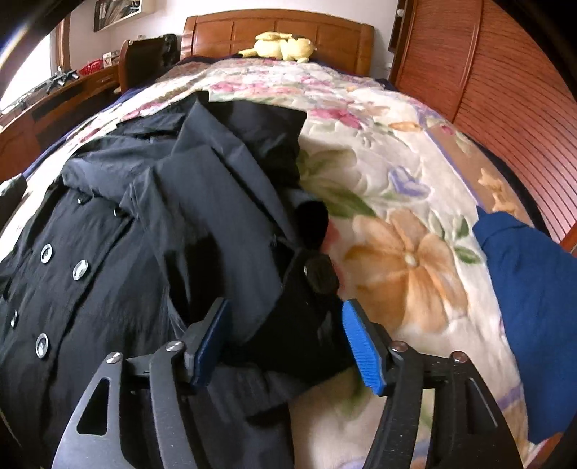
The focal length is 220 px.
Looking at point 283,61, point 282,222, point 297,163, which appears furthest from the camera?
point 283,61

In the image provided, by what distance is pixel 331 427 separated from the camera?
4.10 inches

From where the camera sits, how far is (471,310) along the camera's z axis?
16.2 centimetres

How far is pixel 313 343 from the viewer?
0.12m

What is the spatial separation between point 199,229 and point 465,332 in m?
0.25

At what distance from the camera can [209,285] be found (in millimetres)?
139

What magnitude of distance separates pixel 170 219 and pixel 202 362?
0.387ft

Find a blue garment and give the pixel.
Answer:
(533, 306)

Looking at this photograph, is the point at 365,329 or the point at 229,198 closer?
the point at 365,329

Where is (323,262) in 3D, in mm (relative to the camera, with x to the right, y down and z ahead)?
(22, 10, 131)

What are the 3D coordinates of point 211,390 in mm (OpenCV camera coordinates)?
(-44, 86, 106)

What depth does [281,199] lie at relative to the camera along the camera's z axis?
0.536ft

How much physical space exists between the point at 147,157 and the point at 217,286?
244 millimetres

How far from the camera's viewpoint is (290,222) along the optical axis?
0.15 m

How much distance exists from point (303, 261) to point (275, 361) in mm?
61

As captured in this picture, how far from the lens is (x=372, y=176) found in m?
0.29

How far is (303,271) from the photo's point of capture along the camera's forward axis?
12.4 centimetres

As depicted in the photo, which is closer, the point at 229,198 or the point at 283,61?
the point at 229,198
